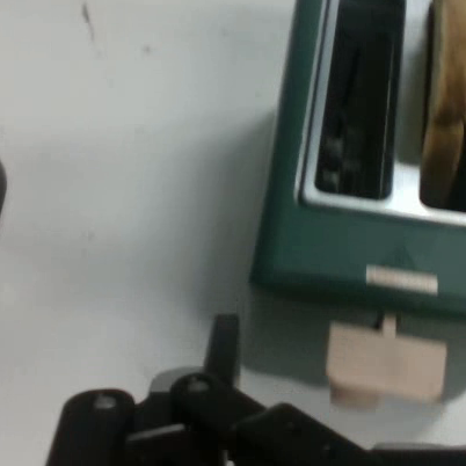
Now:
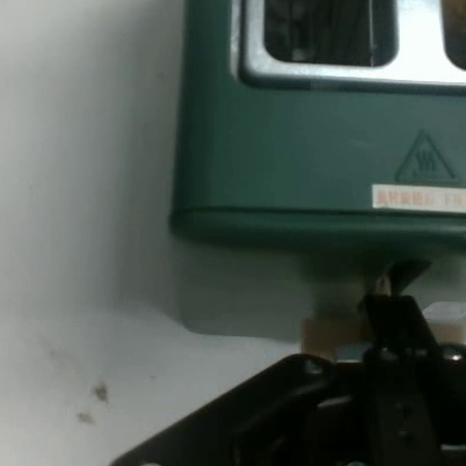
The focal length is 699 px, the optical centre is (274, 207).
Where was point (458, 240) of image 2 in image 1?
[414, 306]
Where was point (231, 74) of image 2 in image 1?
[293, 199]
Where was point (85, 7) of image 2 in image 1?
[197, 137]
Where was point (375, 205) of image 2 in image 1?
[367, 280]
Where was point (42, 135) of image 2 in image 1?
[158, 222]
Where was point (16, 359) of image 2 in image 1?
[122, 377]
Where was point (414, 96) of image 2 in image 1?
[397, 221]
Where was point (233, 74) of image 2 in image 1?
[295, 199]
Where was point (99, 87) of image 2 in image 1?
[200, 193]
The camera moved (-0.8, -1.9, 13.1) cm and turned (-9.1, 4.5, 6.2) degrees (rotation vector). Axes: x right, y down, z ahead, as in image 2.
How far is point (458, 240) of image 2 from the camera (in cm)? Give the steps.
Match in image 1: (414, 306)
Lens distortion: small
With the camera's turn undone = (414, 306) rotated by (9.1, -4.5, -6.2) degrees = (360, 182)
Parallax in x = 360 - 458 = -98 px
Pixels from centre = 360 - 274 = 86 px
Depth = (focal length × move right - pixels from centre × move ahead) / parallax = (699 × (-0.8) - 86 × 13.1) / (-98) = (-559.2 - 1126.6) / (-98) = -1685.8 / (-98) = 17.2 cm
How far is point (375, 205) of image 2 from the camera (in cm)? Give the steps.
Match in image 1: (367, 280)
Lens distortion: small
With the camera's turn undone = (367, 280) rotated by (9.1, -4.5, -6.2) degrees = (313, 161)
Parallax in x = 313 - 375 = -62 px
Pixels from centre = 313 - 274 = 39 px
Depth = (focal length × move right - pixels from centre × move ahead) / parallax = (699 × (-0.8) - 39 × 13.1) / (-62) = (-559.2 - 510.9) / (-62) = -1070.1 / (-62) = 17.3 cm
